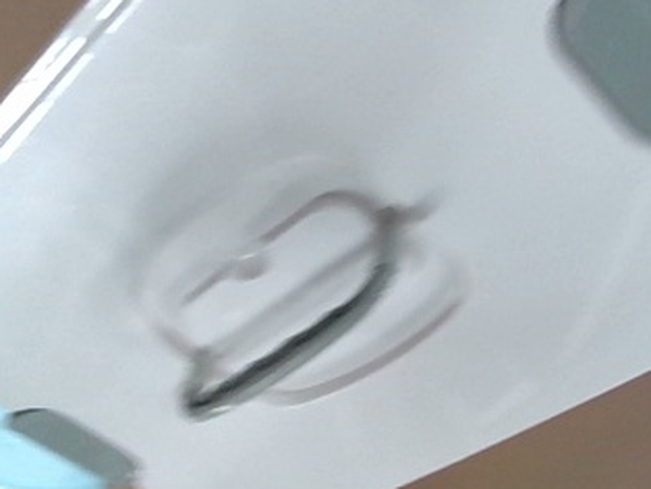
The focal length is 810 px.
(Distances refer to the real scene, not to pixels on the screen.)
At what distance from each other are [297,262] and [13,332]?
0.130 metres

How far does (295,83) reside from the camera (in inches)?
9.57

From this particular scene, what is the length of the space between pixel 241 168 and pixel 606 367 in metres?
0.159

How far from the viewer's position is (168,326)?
0.324 m

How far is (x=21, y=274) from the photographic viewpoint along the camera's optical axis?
31.5cm

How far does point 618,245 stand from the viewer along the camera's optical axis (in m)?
0.265

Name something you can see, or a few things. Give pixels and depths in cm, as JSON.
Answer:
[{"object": "box", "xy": [334, 127], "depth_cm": 25.3}]

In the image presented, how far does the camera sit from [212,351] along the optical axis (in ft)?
1.073

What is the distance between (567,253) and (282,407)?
5.65 inches

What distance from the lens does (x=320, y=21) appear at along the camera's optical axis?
0.747 ft

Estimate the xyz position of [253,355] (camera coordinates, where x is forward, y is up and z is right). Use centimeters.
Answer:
(31.9, -4.3, -2.8)

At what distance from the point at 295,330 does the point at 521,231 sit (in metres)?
0.095

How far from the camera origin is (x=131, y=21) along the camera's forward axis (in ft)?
0.770

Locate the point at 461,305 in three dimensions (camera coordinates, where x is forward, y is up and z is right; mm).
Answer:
(295, -23, 50)

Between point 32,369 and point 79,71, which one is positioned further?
point 32,369

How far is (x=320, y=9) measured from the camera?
0.737ft

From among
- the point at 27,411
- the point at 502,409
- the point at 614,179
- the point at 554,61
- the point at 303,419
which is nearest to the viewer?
the point at 554,61

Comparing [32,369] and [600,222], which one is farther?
[32,369]
